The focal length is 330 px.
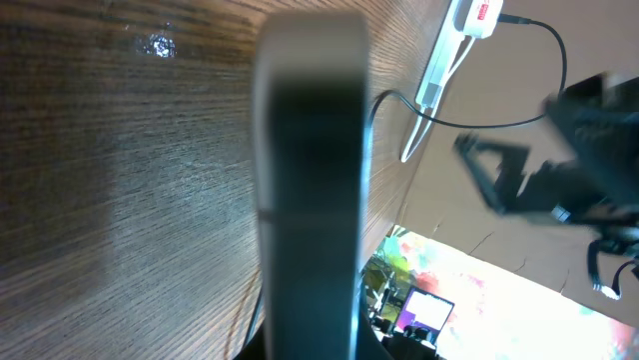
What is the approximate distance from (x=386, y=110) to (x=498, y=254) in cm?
72.0

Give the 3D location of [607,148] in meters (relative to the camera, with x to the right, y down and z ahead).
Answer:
(0.170, -0.019, 0.189)

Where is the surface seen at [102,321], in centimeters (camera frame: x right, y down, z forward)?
(-7.4, 4.8, 10.9)

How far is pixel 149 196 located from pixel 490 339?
279.5 centimetres

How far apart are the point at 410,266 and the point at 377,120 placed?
7.826 feet

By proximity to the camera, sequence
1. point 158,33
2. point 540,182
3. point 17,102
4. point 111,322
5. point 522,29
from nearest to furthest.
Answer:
point 17,102 → point 158,33 → point 111,322 → point 540,182 → point 522,29

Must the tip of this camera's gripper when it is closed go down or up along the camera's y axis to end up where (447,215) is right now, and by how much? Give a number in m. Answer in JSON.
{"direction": "down", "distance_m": 0.060}

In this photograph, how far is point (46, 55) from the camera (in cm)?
6.8

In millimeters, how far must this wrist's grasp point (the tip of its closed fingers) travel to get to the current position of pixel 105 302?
72

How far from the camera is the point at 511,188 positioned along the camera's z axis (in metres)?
0.295

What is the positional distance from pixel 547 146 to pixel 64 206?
904 mm

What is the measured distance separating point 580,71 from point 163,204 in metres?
0.889

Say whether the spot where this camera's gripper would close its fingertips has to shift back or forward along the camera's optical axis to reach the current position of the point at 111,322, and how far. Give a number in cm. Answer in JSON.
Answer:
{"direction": "forward", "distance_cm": 1.8}

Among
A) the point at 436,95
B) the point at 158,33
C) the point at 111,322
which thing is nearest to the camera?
the point at 158,33

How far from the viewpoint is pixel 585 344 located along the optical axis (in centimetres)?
206.7

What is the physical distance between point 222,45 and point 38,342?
10.5 centimetres

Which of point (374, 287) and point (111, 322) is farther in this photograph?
point (374, 287)

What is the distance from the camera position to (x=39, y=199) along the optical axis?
0.253ft

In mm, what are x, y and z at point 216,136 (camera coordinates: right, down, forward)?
(-40, -17, 124)

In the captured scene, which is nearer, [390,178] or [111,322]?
[111,322]

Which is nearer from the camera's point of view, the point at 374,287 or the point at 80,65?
the point at 80,65

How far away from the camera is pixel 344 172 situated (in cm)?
4.6

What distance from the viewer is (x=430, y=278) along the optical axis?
245.1 cm

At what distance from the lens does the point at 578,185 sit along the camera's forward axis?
0.811 feet

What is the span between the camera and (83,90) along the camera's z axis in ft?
0.251

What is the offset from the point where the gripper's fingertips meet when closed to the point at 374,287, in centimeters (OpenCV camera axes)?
(41.4, 76.4, 234.0)

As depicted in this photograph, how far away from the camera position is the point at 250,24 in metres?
0.117
